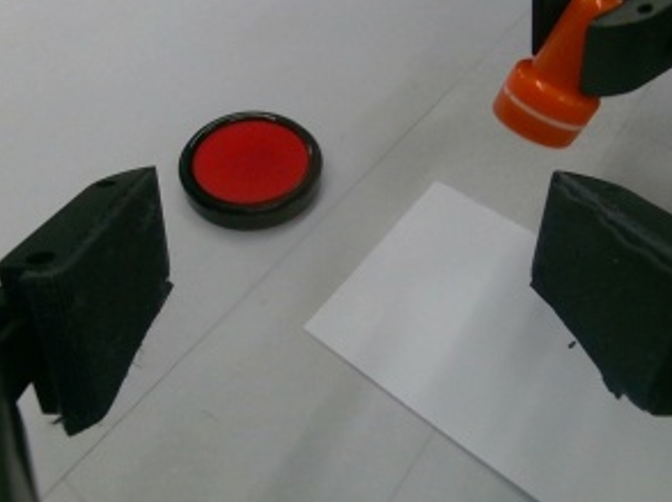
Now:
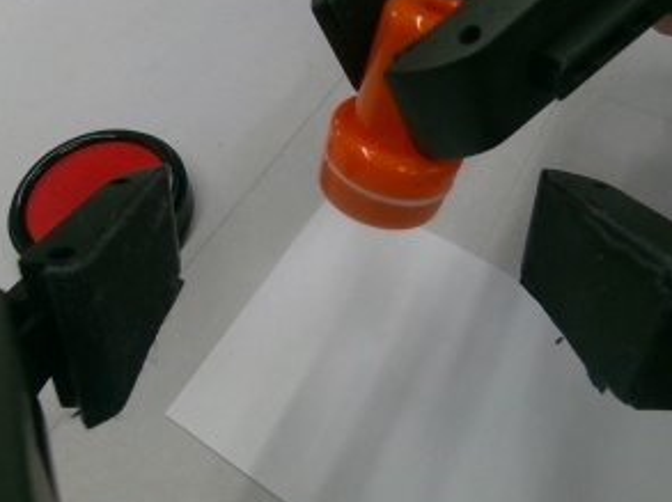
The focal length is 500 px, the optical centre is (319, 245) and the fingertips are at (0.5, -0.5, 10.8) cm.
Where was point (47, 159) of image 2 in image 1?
[202, 132]
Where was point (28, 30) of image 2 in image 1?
[174, 31]
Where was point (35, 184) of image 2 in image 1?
[194, 154]
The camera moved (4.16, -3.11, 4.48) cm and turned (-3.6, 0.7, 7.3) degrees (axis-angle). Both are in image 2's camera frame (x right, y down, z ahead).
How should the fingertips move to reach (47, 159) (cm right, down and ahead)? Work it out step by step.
Same point in image 1: (202, 132)
Lens distortion: small
With the camera's turn undone = (202, 132) rotated by (3.6, -0.7, -7.3) degrees = (178, 115)
Shift in x = 178 - 47 = 131 px
Pixels from centre = 178 - 319 = -141 px
Depth = (focal length * move right - pixels from centre * move ahead) / shift = (500 * 4.16 - (-141) * 4.48) / 131 = (2080 - (-631.68)) / 131 = 2711.68 / 131 = 20.7 cm
Right of the camera = (x - centre x) * depth / focal length = (47 - 319) * 20.7 / 500 = -11.3 cm
Down from the camera = (y - centre y) * depth / focal length = (159 - 245) * 20.7 / 500 = -3.6 cm
From the fingertips = (right, down, depth) - fingertips = (-11.3, -3.6, 20.7) - (0.5, -0.5, 10.8) = (-11.8, -3.1, 9.9) cm
Between the fingers? no
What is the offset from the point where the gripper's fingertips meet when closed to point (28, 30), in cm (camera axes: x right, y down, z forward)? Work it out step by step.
Same point in image 1: (174, 31)
Lens distortion: small
With the camera's turn undone = (174, 31) rotated by (3.6, -0.7, -7.3) degrees = (134, 13)
Shift in x = 134 - 28 = 106 px
Pixels from centre = 134 - 319 = -185 px
Depth = (focal length * move right - pixels from centre * move ahead) / shift = (500 * 4.16 - (-185) * 4.48) / 106 = (2080 - (-828.8)) / 106 = 2908.8 / 106 = 27.4 cm
Right of the camera ≈ -16.1 cm
Down from the camera ≈ -12.0 cm
From the fingertips = (right, down, depth) - fingertips = (-16.1, -12.0, 27.4) - (0.5, -0.5, 10.8) = (-16.6, -11.5, 16.6) cm
Between the fingers? no
